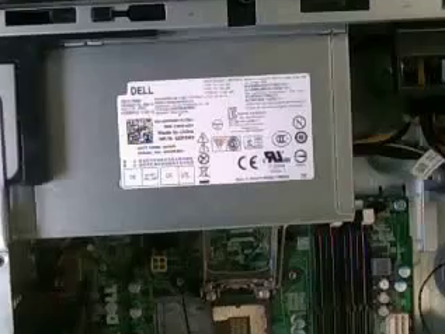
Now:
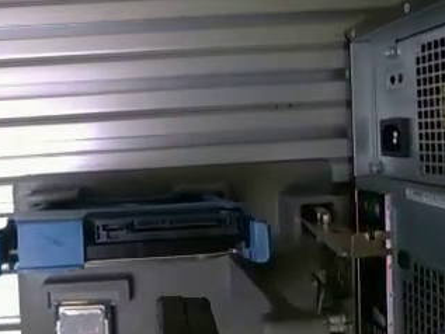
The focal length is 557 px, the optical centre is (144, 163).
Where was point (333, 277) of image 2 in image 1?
out of view
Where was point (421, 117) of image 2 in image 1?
hidden
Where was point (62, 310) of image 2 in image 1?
out of view
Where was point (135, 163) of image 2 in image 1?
out of view
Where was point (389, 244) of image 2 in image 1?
hidden
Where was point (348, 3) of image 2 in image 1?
hidden
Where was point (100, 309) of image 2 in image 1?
out of view
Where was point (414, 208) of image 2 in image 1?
hidden
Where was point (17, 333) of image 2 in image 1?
out of view
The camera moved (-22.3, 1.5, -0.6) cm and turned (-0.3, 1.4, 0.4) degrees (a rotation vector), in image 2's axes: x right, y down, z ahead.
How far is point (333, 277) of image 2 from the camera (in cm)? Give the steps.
Match in image 1: out of view, so can't triangulate
Estimated depth ≈ 33.1 cm
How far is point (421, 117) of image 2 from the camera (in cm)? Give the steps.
Match in image 1: hidden, so can't triangulate
Estimated depth ≈ 31.1 cm
